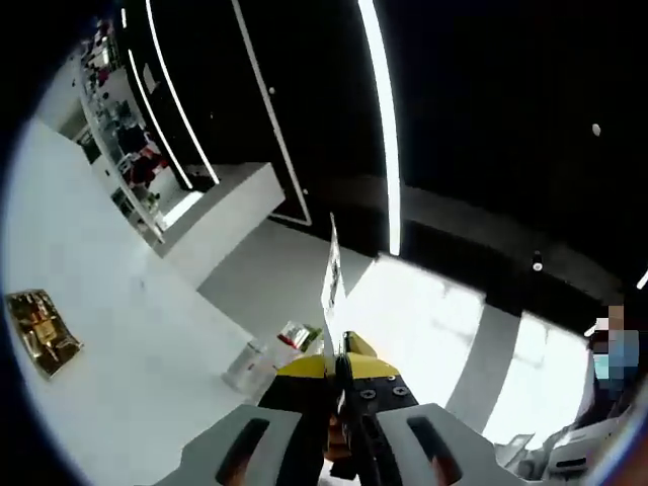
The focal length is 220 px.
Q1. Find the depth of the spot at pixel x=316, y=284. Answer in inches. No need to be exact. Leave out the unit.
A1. 112

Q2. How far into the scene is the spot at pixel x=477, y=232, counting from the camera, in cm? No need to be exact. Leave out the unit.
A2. 197

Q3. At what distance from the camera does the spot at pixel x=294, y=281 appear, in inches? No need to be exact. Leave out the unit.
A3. 114

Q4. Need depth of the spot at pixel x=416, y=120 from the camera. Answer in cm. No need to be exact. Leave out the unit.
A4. 155

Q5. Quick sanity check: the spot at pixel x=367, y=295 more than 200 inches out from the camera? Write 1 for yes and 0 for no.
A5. 0

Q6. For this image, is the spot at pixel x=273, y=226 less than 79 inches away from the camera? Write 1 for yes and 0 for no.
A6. 0

